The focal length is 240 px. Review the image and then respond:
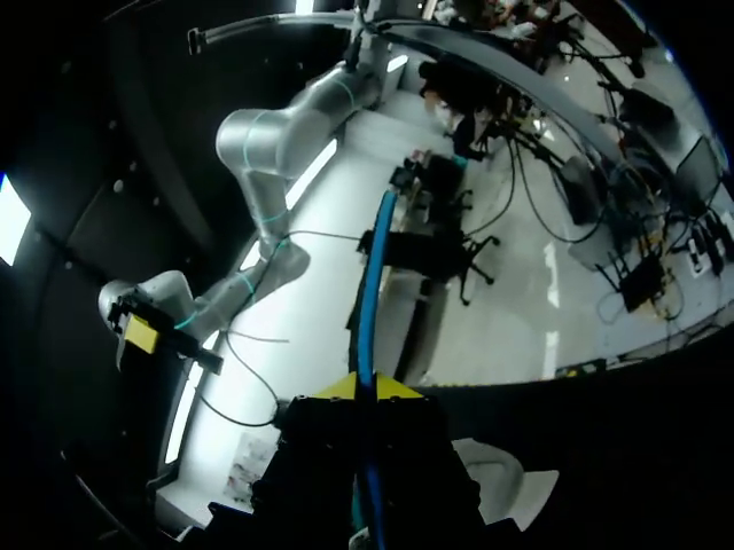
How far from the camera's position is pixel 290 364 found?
9.408 feet

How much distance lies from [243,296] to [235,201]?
11.181ft

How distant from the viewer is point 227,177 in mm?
2750

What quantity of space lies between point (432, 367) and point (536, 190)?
1893 millimetres

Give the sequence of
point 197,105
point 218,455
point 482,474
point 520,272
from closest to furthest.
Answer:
point 482,474, point 520,272, point 197,105, point 218,455

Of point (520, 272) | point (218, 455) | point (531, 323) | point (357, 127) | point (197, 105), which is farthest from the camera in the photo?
point (357, 127)

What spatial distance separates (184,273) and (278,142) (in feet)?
10.82

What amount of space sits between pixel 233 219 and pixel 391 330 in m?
2.83

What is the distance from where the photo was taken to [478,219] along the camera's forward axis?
8.208 feet

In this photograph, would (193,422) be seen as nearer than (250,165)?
No

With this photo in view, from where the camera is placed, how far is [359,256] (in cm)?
354.3

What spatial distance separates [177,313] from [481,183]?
3323 millimetres

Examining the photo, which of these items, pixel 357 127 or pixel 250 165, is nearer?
pixel 250 165

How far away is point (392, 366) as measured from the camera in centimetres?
308.8

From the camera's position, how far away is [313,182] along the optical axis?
13.226ft

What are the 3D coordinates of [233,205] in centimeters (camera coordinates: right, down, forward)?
(-206.1, -115.9, 317.4)

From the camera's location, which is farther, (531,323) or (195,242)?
(195,242)

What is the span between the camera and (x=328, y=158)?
4.09m

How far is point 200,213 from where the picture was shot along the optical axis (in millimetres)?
2163

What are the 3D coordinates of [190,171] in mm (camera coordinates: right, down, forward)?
(-2049, -1274, 2033)

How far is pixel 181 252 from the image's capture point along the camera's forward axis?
243.8cm

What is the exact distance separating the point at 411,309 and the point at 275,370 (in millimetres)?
2033

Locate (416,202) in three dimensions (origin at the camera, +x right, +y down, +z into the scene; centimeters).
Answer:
(72.1, -116.9, 340.4)
